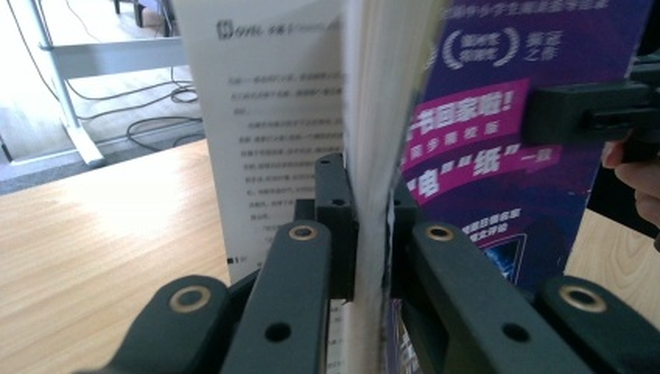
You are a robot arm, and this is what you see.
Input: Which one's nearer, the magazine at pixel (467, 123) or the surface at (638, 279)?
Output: magazine at pixel (467, 123)
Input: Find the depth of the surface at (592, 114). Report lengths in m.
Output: 0.133
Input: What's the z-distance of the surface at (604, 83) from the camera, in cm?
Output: 13.8
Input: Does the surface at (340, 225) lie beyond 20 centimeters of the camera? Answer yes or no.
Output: No.
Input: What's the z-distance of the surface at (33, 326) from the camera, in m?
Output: 0.242
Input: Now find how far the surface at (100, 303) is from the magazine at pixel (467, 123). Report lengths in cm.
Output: 29.0
